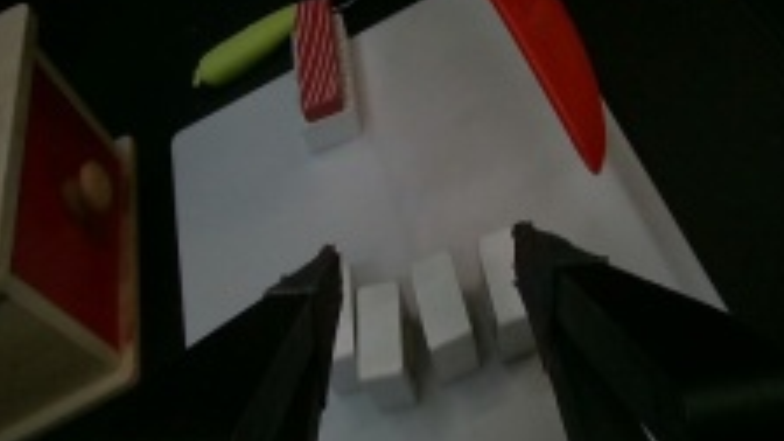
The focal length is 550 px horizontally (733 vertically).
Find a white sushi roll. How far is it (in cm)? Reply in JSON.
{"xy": [439, 327], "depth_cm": 25.4}
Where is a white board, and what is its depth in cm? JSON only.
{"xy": [460, 215], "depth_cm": 32.2}
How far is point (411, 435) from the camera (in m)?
0.272
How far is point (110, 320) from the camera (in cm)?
31.9
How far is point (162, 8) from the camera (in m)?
0.462
